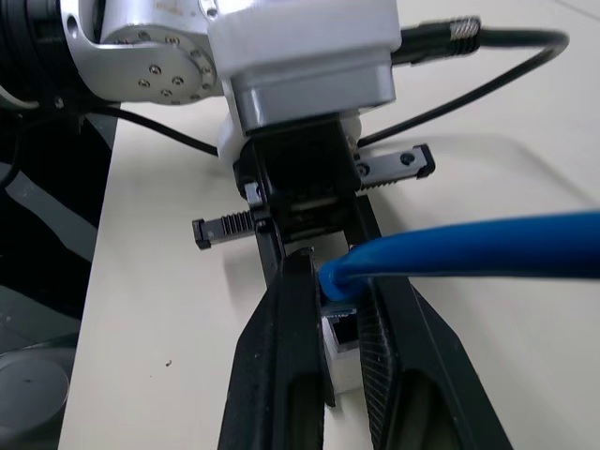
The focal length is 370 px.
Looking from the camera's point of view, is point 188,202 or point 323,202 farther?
point 188,202

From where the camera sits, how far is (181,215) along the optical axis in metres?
0.227

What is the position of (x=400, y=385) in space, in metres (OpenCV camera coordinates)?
(0.018, 0.026, 0.061)

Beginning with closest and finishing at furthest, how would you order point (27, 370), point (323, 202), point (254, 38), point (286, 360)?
1. point (286, 360)
2. point (254, 38)
3. point (323, 202)
4. point (27, 370)

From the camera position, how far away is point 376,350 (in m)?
0.070

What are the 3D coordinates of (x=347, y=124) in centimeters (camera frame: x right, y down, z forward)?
(2.1, -4.1, 14.7)

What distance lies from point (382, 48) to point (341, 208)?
0.068 metres

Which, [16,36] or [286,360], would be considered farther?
[16,36]

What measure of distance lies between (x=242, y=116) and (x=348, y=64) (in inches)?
1.19

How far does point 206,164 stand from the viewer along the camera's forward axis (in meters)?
0.249

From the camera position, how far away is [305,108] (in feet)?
0.309

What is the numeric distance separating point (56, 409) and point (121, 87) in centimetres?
26.1

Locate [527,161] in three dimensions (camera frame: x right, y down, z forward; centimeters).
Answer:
(14.1, -3.9, 22.0)

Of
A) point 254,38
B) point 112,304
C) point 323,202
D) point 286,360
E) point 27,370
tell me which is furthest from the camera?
point 27,370

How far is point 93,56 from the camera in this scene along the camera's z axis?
16.9cm

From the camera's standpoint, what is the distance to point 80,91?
18.8 centimetres

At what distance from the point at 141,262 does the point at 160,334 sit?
0.159 feet

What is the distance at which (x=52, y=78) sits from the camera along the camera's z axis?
17.9 centimetres

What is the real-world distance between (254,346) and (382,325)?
23 millimetres

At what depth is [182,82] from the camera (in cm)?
18.7

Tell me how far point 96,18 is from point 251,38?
13.1 centimetres

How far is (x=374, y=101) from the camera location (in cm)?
9.5

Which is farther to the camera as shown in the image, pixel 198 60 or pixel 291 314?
pixel 198 60
